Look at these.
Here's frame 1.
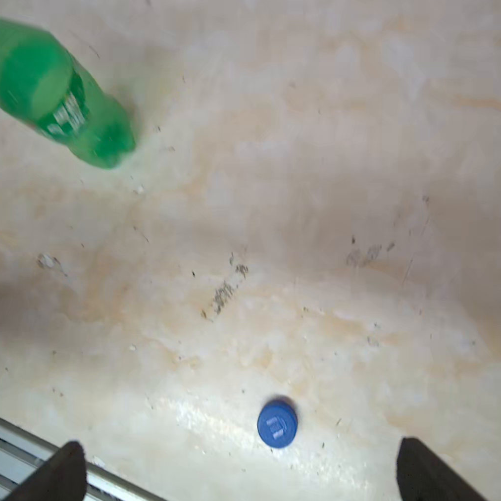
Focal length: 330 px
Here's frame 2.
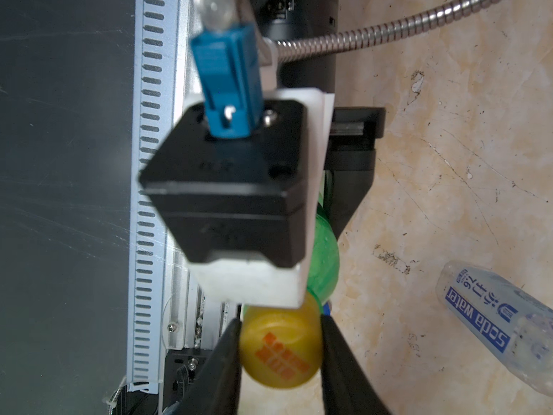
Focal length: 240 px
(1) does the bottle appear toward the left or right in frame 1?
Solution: left
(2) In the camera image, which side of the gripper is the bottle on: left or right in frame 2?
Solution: right
